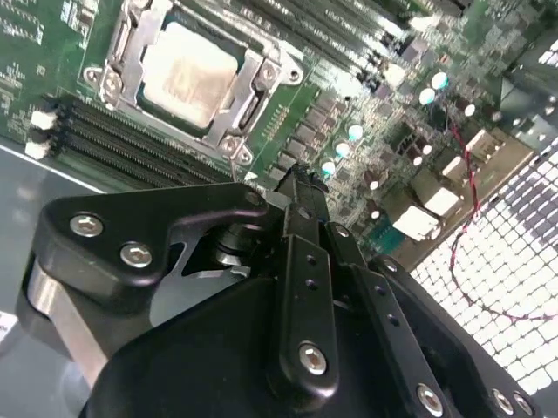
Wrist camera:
farther from lens, the spot at pixel (x=370, y=303) or the cpu cover near (x=261, y=80) - The cpu cover near (x=261, y=80).
the spot at pixel (x=260, y=248) depth - 11.4 centimetres.
distance between the spot at pixel (x=112, y=115) and the cpu cover near (x=261, y=80) - 8.9 centimetres.
estimated depth of the spot at pixel (x=97, y=182) - 21.9 centimetres.
the spot at pixel (x=97, y=182) to the spot at pixel (x=260, y=248) straight line - 15.4 centimetres.
